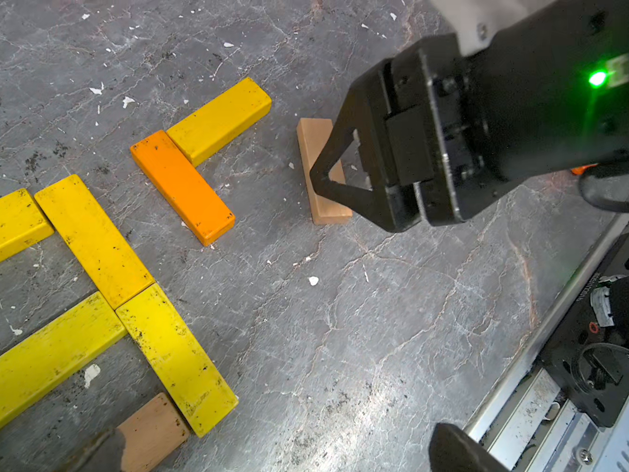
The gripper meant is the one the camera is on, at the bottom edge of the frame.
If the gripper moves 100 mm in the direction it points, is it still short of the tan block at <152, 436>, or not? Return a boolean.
False
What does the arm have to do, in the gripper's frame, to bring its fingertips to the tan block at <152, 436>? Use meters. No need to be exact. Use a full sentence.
In the gripper's own frame, the offset from the fingertips to the tan block at <152, 436> is 0.07 m left, 0.07 m down and 0.06 m forward.
